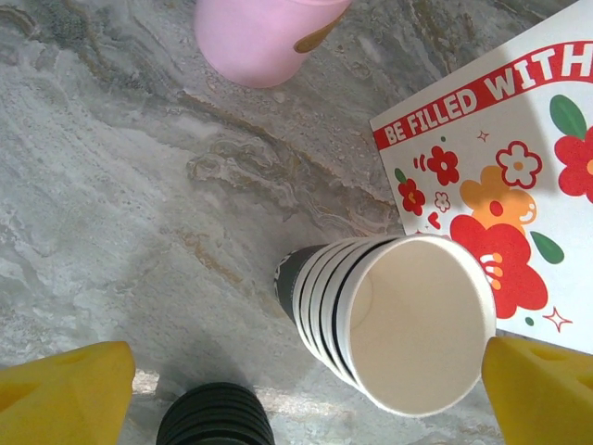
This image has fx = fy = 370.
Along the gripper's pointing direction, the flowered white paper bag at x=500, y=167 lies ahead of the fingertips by 17cm.
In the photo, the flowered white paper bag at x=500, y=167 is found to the right of the gripper.
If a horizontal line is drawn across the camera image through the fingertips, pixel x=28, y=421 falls below it.
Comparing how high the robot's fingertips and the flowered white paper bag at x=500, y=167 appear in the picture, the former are lower.
